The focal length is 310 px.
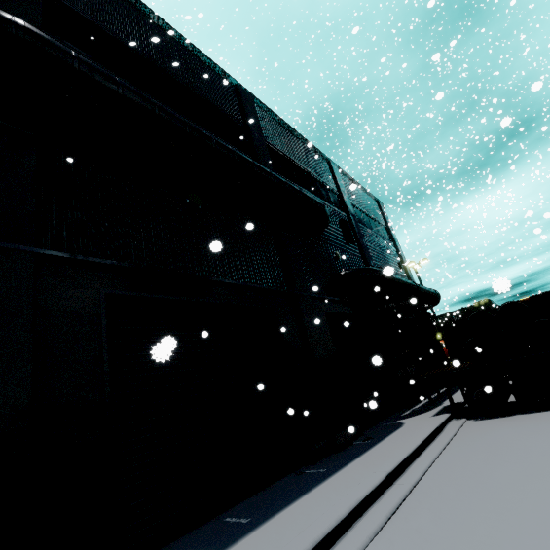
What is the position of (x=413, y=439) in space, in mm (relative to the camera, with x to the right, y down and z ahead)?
(3560, 4221, 7844)

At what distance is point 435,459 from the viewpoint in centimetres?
672

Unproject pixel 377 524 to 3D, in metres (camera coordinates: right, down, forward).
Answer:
(1.47, 3.58, 4.35)

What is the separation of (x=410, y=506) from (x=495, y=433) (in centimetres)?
431

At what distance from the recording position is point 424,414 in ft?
37.0

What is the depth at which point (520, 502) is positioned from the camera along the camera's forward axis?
4.11 metres

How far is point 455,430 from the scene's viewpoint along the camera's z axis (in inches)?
339

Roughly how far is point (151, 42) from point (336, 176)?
12.1 meters

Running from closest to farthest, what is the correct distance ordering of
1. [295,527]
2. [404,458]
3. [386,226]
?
[295,527]
[404,458]
[386,226]

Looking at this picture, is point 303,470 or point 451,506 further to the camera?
point 303,470

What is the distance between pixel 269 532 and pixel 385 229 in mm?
23836

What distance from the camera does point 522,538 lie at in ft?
11.0

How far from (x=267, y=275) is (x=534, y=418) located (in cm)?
828

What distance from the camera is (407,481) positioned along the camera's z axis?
572 centimetres

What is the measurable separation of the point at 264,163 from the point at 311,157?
6.55m

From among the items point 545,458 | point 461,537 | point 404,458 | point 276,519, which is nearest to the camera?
point 461,537

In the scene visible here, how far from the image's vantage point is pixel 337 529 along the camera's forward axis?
4.25m

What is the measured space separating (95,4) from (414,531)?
1420cm

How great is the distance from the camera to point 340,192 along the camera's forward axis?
19155 millimetres

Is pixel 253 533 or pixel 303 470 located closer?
pixel 253 533

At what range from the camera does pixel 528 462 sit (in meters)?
5.36

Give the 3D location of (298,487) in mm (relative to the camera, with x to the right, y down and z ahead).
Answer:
(494, 4455, 6400)

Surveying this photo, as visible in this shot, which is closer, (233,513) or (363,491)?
(363,491)
